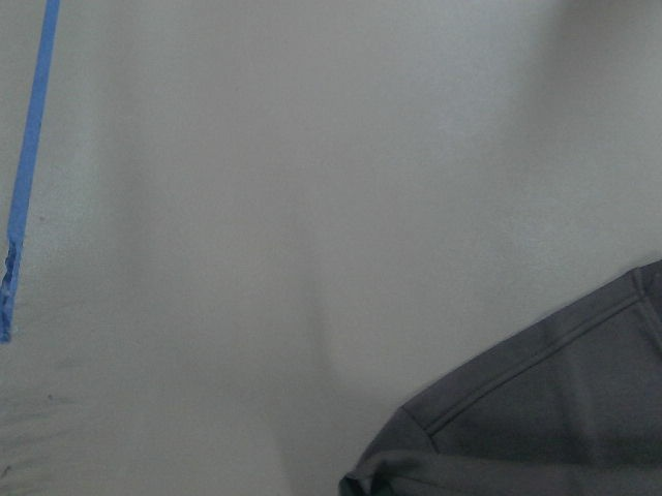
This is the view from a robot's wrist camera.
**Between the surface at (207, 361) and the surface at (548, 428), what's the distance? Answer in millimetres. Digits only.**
162

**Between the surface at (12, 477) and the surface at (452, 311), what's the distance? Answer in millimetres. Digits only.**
219

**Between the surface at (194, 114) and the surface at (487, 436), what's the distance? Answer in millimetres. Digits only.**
234

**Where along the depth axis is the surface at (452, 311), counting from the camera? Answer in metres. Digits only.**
0.239

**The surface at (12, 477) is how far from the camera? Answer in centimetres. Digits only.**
21.7

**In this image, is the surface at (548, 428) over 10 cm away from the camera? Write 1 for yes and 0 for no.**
1

